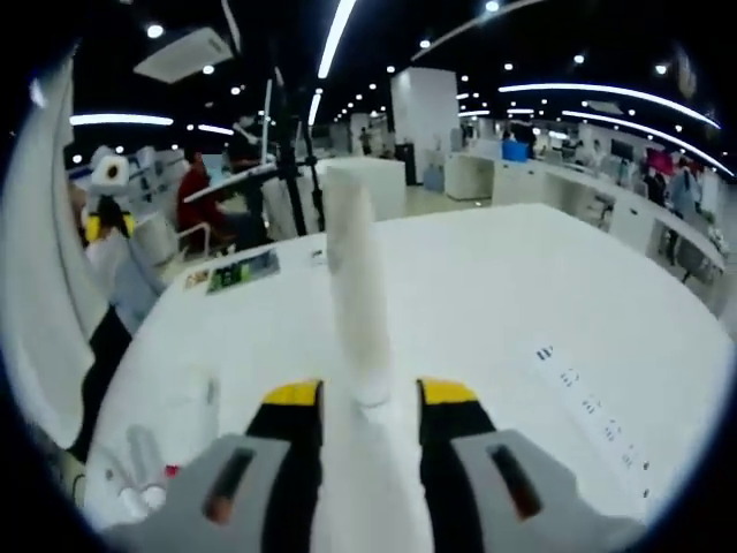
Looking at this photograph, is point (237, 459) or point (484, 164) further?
point (484, 164)

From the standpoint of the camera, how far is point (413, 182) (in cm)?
429.6

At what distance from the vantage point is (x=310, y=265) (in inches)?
16.97

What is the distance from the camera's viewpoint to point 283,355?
0.25 m

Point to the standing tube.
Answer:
(355, 302)

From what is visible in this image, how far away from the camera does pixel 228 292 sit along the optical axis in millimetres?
379

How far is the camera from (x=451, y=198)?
11.152ft

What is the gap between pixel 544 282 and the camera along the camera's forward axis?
0.30m

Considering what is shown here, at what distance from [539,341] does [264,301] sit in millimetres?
379

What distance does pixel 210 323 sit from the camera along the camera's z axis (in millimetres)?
305

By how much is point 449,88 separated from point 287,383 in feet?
16.59

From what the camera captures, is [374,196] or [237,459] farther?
[374,196]

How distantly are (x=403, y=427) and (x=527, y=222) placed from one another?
0.58m

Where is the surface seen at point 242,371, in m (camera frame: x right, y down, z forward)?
(-0.144, 0.110, 0.227)

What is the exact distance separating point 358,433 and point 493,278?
0.941 ft

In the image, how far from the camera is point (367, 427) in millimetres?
168

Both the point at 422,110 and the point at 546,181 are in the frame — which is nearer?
the point at 546,181

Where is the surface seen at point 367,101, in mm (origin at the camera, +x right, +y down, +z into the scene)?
(-54, -3832, 4373)
